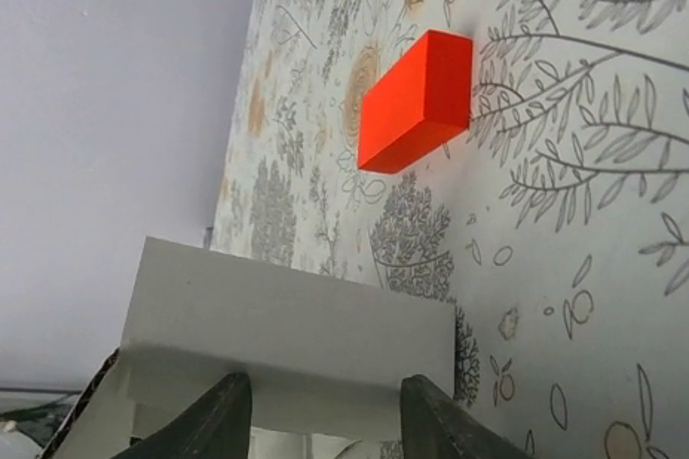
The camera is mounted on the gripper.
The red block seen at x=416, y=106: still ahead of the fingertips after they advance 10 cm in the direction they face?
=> nope
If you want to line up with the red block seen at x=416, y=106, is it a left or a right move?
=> right
